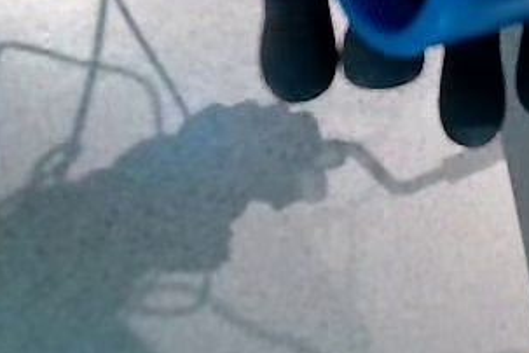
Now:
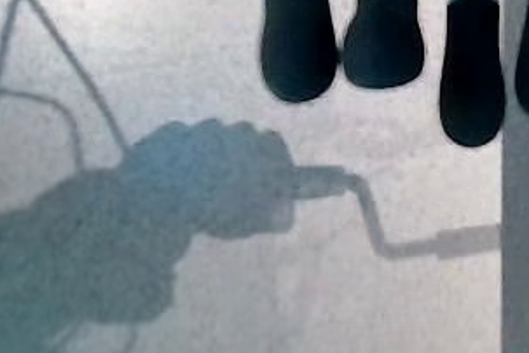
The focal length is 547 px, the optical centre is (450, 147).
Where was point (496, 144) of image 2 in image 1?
hidden
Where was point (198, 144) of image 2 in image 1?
[197, 126]
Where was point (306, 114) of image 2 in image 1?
hidden
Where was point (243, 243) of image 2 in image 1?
[265, 205]
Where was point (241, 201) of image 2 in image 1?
[253, 169]
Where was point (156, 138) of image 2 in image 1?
[158, 131]
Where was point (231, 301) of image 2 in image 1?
[269, 257]
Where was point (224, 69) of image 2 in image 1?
[200, 49]
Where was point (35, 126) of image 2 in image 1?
[46, 146]
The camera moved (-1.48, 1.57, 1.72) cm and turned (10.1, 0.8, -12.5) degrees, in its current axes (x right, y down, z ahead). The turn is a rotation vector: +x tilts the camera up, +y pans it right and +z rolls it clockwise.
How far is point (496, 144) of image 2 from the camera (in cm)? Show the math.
Match in image 1: hidden, so can't triangulate
Estimated depth ≈ 48.8 cm
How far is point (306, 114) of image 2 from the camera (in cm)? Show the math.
Match in image 1: hidden, so can't triangulate
Estimated depth ≈ 39.6 cm
